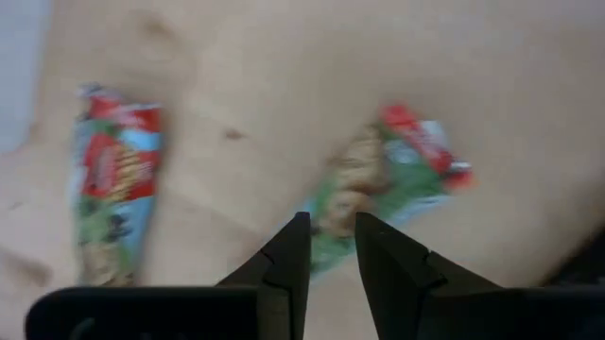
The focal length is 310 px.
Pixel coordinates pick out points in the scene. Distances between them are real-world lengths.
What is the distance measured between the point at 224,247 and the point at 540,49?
18.2cm

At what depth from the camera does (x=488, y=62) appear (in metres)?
0.13

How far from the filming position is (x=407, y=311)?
6.6 centimetres

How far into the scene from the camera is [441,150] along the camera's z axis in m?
0.12

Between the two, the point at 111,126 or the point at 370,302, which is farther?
the point at 111,126

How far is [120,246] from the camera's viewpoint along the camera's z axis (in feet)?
0.53

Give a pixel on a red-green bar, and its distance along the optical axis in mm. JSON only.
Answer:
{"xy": [387, 178], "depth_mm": 126}

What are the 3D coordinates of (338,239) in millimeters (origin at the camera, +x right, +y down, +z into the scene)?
(16, 30, 139)

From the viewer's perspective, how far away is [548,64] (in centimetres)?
13.0

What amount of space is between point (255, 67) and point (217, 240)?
99mm

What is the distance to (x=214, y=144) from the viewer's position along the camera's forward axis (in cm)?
15.7

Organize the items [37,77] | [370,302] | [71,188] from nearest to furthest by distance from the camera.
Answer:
[370,302], [37,77], [71,188]

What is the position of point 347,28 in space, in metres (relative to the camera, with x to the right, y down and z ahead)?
(0.019, -0.062, 0.132)

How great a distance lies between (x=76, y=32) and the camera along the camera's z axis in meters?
0.14

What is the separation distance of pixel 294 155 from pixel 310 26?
0.195ft

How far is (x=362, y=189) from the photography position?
0.423ft

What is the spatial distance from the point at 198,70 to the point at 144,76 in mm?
28

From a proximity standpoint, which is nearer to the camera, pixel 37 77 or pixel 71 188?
pixel 37 77
